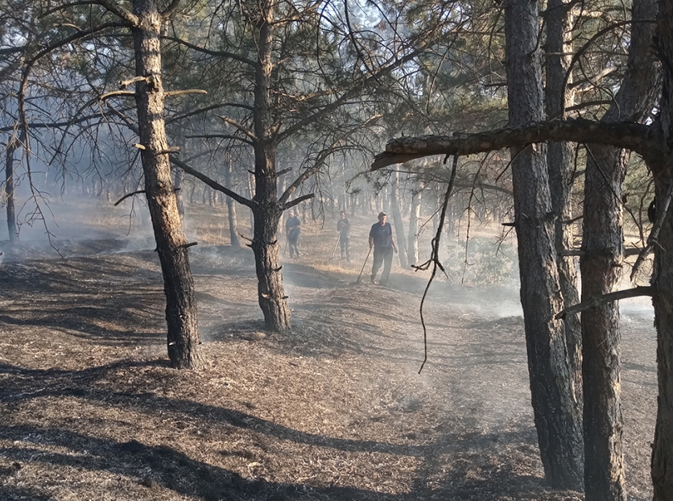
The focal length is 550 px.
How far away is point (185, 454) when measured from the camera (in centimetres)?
434

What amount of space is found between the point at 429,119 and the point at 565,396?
3.60 meters

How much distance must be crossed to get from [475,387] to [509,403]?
0.73 meters

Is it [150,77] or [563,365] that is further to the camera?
[150,77]

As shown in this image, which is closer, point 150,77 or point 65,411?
point 65,411

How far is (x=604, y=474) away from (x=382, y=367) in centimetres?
451

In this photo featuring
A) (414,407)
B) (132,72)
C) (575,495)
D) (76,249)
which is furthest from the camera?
(76,249)

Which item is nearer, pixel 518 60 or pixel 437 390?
pixel 518 60

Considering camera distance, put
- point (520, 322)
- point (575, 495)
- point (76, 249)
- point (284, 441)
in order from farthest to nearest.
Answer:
point (76, 249) > point (520, 322) > point (284, 441) > point (575, 495)

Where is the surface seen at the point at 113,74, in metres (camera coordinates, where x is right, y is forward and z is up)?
(-3.17, 7.78, 2.49)

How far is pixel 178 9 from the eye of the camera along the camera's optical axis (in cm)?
746

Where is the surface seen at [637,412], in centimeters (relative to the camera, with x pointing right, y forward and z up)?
(377, 686, -203)

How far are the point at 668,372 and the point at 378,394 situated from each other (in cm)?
521

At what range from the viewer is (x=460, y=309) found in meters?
14.4

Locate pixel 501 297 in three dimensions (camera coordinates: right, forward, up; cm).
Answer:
(498, 1650, -142)

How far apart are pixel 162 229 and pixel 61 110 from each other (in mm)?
2976

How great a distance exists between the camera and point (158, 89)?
18.5 ft

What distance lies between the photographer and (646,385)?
796 centimetres

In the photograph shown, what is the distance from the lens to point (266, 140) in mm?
7961

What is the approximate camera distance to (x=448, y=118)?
326 inches

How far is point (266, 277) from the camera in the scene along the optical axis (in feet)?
26.8

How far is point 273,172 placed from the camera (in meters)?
8.14

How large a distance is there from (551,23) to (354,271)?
46.0ft
